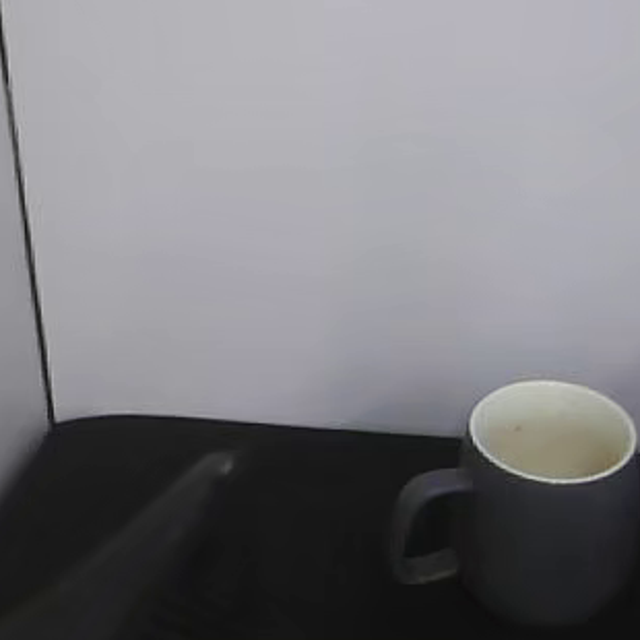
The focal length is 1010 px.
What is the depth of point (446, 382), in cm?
57.9
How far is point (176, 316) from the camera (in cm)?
57.1
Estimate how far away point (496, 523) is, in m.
0.432
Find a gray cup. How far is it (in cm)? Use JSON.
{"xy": [546, 482], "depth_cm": 41.6}
